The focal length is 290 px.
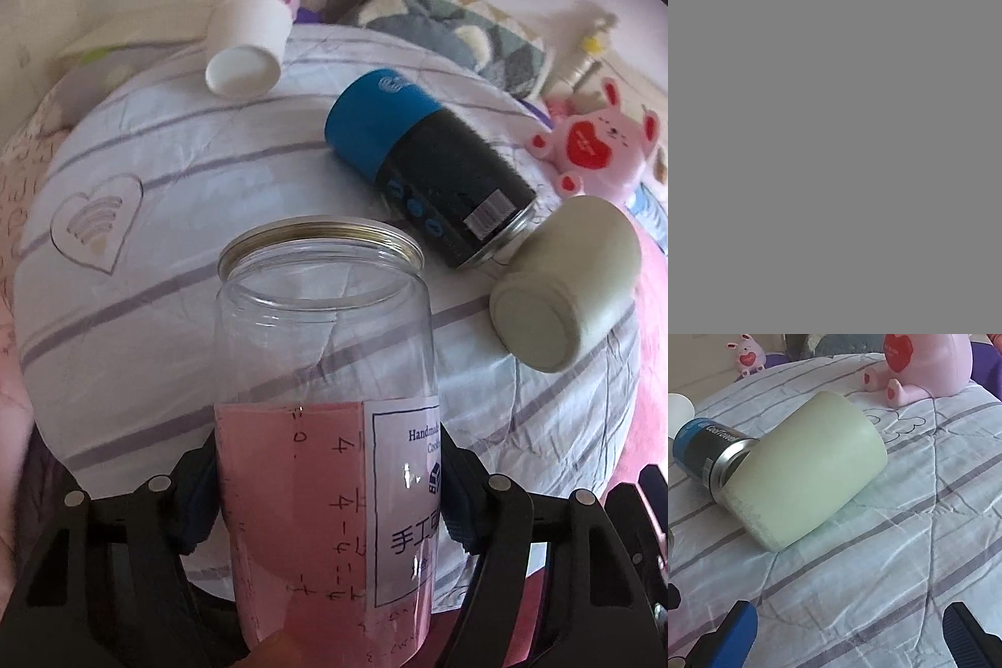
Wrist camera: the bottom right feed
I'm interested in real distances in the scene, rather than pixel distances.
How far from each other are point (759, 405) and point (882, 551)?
0.978ft

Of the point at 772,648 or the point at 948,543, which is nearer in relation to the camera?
the point at 772,648

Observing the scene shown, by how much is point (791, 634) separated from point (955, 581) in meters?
0.10

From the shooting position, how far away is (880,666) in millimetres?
134

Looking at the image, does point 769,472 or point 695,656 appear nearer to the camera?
point 695,656

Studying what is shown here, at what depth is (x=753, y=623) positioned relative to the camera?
0.362ft

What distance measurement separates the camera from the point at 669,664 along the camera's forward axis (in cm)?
6.8

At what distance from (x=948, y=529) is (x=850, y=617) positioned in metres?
0.09

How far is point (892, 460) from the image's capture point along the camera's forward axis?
0.24 meters

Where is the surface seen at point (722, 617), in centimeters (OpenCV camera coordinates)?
(-7.9, 7.8, 17.7)

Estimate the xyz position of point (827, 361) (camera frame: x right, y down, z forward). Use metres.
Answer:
(-0.014, -0.236, 0.448)

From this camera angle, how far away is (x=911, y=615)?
0.15 m

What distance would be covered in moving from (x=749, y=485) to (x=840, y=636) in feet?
0.34

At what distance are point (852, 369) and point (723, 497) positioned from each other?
30.8 cm

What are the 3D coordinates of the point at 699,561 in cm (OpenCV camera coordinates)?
(-11.3, 4.7, 21.9)

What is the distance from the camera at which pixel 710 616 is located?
0.589 feet

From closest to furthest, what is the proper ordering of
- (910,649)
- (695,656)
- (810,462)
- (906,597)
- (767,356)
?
1. (695,656)
2. (910,649)
3. (906,597)
4. (810,462)
5. (767,356)

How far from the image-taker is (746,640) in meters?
0.10

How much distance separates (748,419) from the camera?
364 mm

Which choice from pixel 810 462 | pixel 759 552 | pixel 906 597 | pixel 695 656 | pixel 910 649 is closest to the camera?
pixel 695 656

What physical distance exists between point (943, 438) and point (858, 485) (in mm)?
108

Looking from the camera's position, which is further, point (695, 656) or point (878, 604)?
point (878, 604)

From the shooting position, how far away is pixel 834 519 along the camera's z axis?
0.21 m
